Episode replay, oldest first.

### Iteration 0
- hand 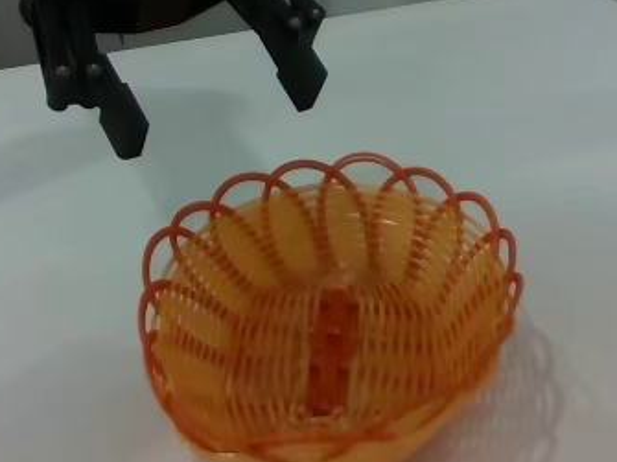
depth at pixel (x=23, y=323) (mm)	496

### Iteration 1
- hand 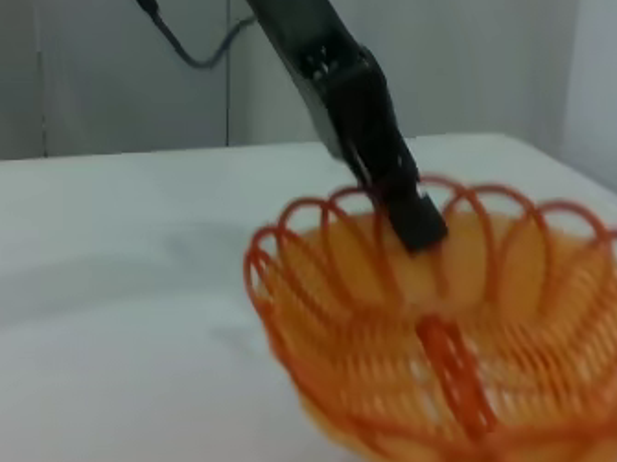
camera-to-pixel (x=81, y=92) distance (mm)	1828
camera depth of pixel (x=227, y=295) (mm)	619
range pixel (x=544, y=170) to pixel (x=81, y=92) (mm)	1127

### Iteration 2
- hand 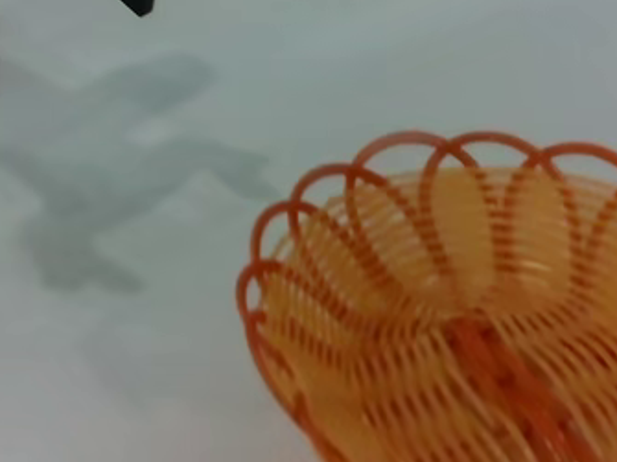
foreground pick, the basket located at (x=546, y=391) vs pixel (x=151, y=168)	basket located at (x=546, y=391)

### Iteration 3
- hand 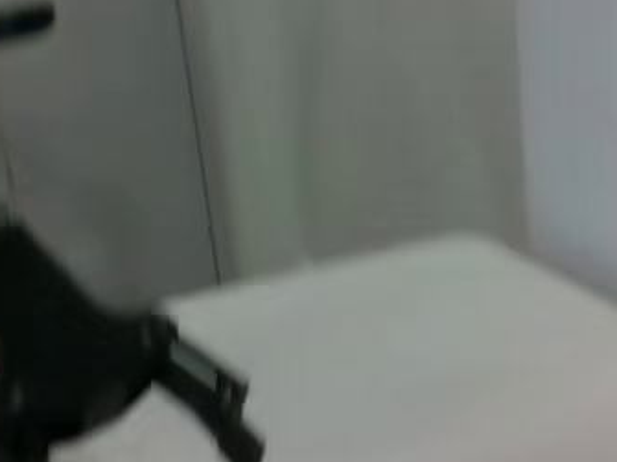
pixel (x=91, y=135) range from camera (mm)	1781
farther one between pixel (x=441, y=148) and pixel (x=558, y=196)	pixel (x=441, y=148)
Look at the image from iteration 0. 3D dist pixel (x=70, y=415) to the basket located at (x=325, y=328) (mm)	107
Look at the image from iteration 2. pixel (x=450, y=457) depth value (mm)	304
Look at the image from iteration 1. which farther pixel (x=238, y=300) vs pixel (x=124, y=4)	pixel (x=124, y=4)
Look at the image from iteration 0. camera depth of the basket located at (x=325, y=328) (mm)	461
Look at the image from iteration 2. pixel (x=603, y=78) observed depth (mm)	516
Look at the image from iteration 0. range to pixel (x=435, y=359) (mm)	439
